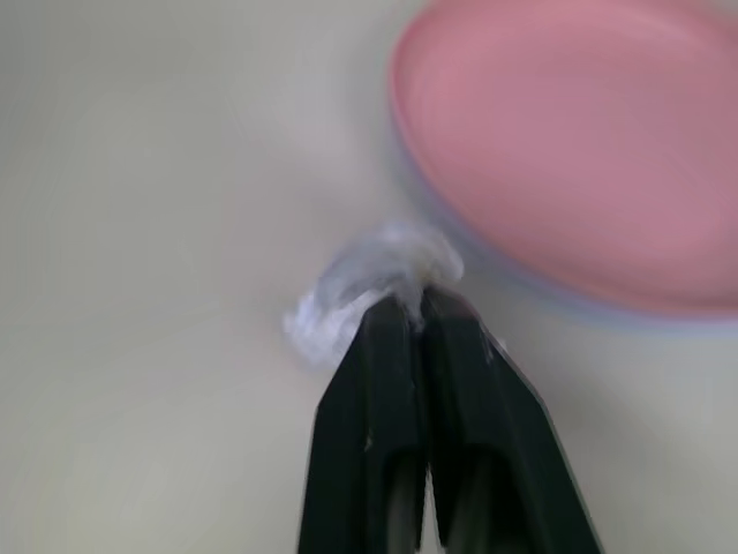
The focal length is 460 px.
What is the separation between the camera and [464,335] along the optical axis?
71 mm

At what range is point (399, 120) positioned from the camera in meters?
0.205

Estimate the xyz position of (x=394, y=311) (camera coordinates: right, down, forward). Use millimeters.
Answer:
(6, 6, 79)

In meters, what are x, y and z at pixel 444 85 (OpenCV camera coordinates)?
(0.042, -0.097, 0.230)

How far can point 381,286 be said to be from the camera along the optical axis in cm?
9.6

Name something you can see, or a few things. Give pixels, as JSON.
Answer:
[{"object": "small crumpled white scrap", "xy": [359, 270]}]

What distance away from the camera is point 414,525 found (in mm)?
64

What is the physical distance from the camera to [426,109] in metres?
0.221

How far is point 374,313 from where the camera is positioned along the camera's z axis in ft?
0.263

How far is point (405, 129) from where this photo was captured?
8.01 inches

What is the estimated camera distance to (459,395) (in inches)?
2.48
